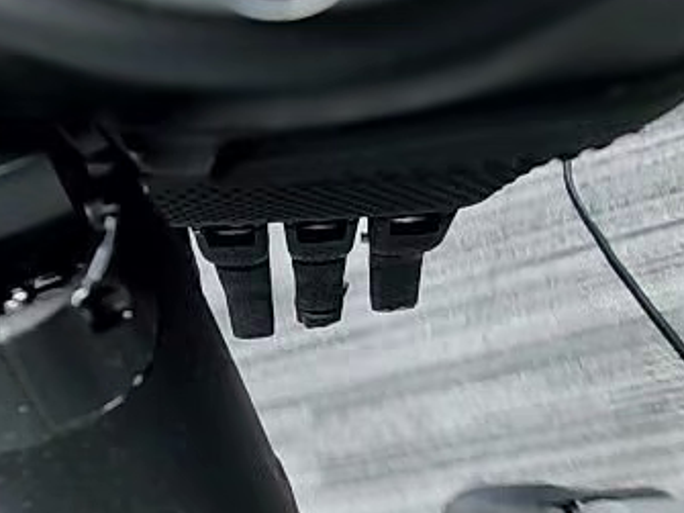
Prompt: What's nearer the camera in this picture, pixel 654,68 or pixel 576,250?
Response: Pixel 654,68.

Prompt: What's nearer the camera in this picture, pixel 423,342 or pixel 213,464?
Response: Pixel 213,464.

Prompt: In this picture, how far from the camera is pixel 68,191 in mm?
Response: Around 60 millimetres.

